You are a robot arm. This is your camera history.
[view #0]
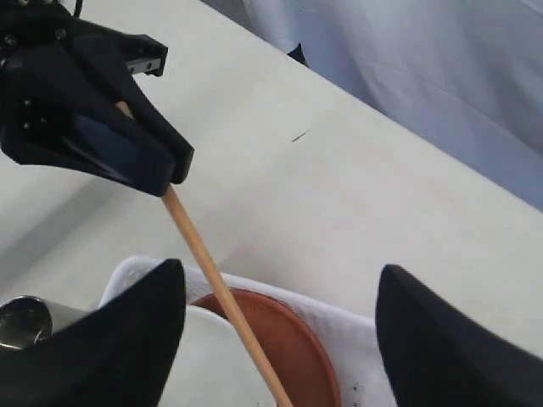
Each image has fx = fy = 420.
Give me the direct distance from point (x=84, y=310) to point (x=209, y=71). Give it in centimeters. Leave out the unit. 30.4
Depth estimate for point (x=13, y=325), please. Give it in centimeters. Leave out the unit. 33.9
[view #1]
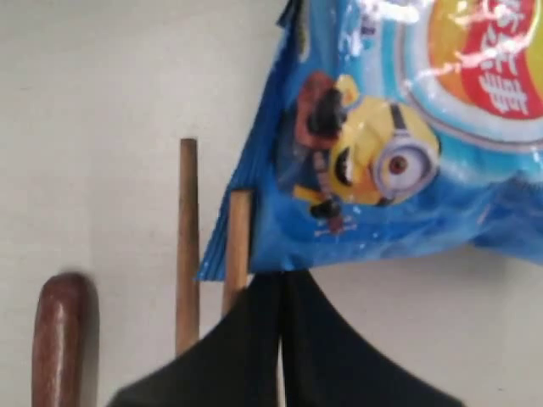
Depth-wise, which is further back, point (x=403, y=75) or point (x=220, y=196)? point (x=220, y=196)
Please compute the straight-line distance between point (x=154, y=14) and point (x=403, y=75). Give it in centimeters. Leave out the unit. 8.9
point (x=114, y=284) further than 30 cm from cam no
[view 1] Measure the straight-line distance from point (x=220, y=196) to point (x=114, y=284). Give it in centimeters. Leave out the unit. 4.6
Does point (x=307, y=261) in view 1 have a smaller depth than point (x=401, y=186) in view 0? yes
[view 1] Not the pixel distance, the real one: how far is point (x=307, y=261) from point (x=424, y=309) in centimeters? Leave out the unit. 6.2
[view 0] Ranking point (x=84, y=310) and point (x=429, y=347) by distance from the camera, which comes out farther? point (x=84, y=310)
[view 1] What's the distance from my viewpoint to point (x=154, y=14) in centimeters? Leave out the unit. 13.1
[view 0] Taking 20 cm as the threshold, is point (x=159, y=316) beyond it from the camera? no
